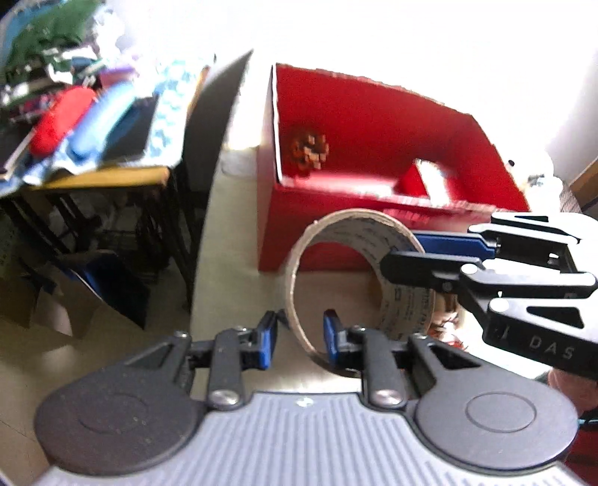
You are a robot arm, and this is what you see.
the brown pine cone located at [309, 148] depth value:
13 in.
the open red box located at [374, 123] ↔ the brown pine cone located at [309, 148] distance:
4 in.
how much farther the open red box located at [374, 123] is than the beige tabletop located at [232, 284]:
3 in.
pixel [141, 307] camera distance:
32 in.
nearer of the cluttered side table located at [93, 176] and pixel [257, 356]:
Pixel [257, 356].
